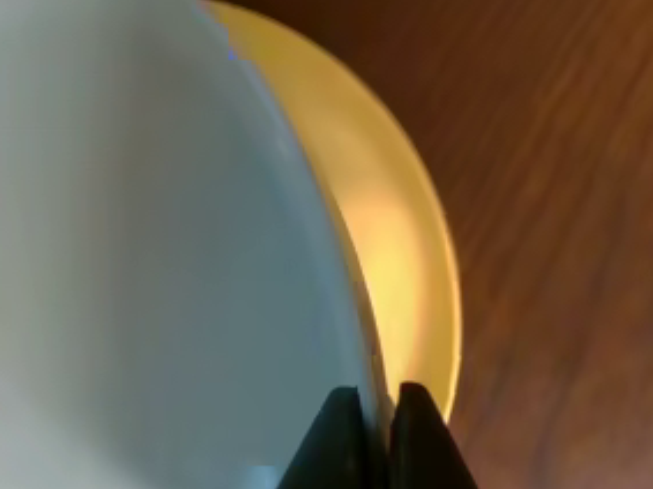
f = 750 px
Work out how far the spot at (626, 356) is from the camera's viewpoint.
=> About 20.9 cm
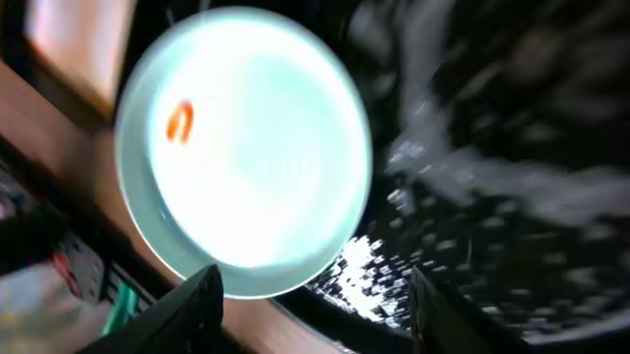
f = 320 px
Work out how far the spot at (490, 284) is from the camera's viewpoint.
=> About 18.7 cm
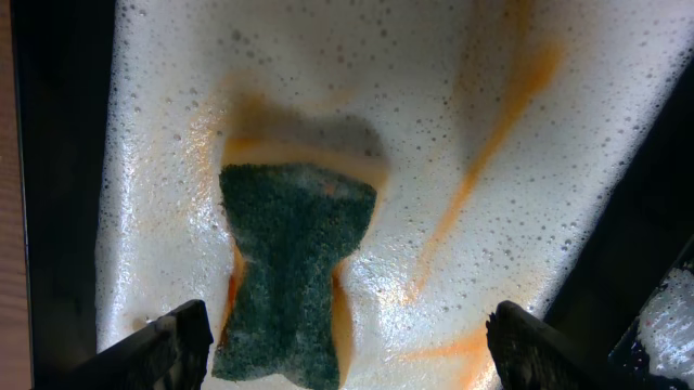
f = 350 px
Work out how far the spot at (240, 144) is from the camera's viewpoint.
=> About 12.5 cm
